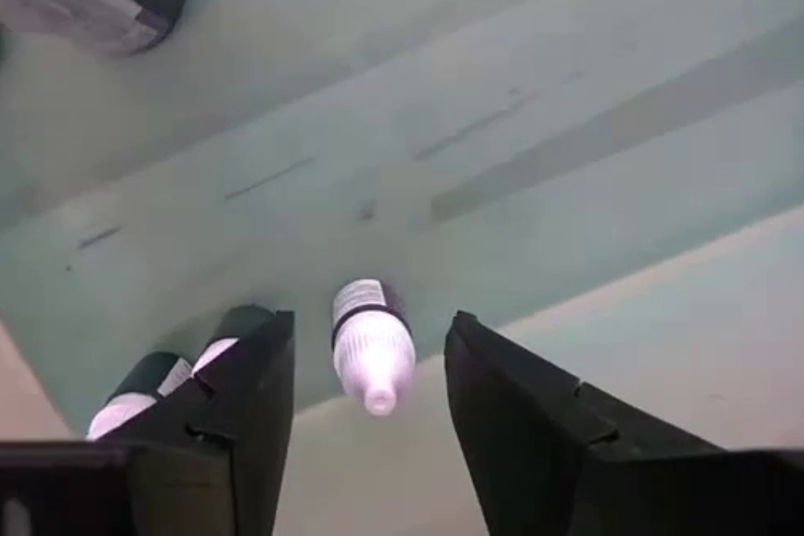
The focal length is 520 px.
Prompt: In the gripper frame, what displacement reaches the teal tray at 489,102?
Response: 3.0 cm right / 4.5 cm up / 4.0 cm forward

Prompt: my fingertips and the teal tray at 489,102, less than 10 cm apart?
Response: yes

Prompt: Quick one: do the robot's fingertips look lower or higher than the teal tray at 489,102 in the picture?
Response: lower

